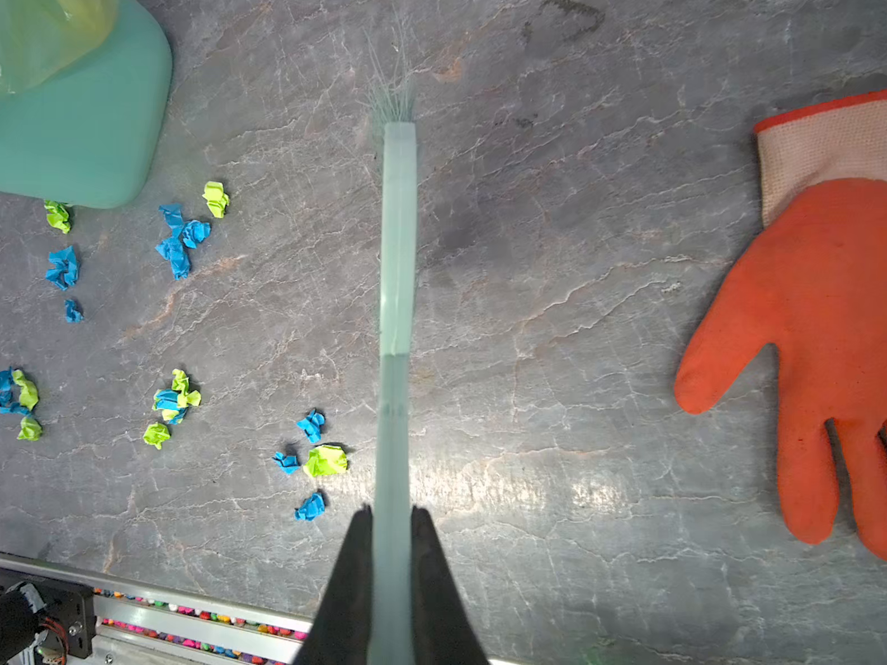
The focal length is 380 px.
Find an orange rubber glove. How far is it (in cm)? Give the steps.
Location: (819, 291)
Endpoints: (796, 112), (796, 536)
Span in the image = 536 − 112 = 424 px
True span ≈ 21.2 cm
Depth = focal length × true span ÷ span in the image = 380 × 21.2 ÷ 424 = 19.0 cm
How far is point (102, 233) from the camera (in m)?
0.402
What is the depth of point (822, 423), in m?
0.197
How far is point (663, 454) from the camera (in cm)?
23.5
